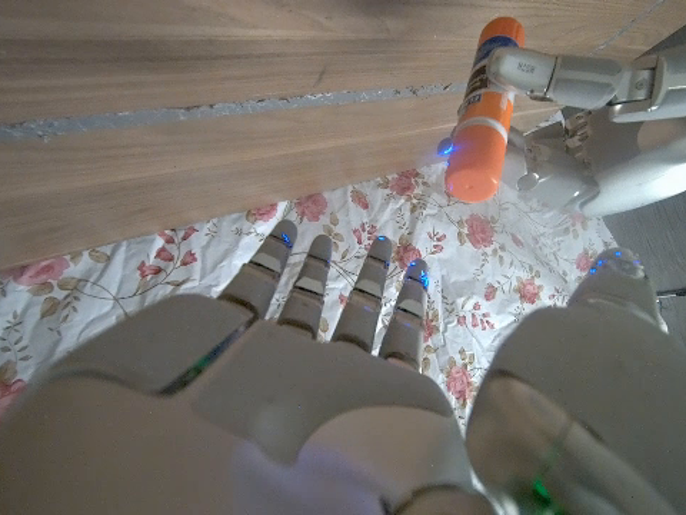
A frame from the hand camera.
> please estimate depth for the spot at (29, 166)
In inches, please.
10.8 in.
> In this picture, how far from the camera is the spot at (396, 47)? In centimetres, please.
30.0 cm.
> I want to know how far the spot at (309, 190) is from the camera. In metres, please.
0.570 m.
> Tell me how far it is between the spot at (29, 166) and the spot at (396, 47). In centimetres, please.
31.2 cm.
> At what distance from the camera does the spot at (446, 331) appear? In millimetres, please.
596 mm.
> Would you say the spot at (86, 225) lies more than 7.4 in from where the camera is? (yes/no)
Yes.
